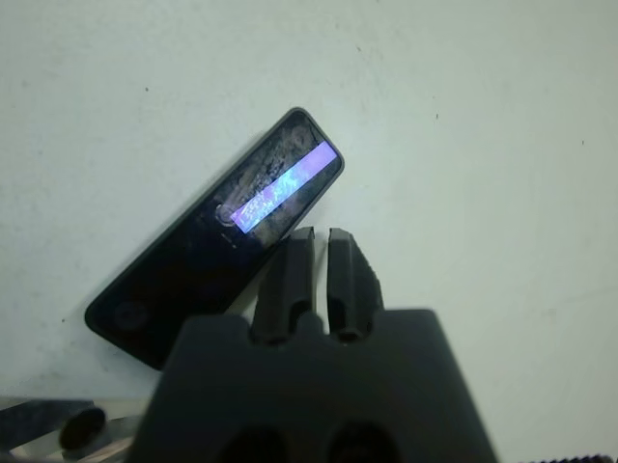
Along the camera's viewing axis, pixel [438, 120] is 149 mm out.
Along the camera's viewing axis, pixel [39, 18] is 74 mm out.
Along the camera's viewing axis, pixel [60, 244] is 78 mm out.
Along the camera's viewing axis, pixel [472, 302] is 163 mm out.
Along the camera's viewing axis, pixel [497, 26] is 175 mm out.
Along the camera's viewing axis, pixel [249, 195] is 98 mm out.
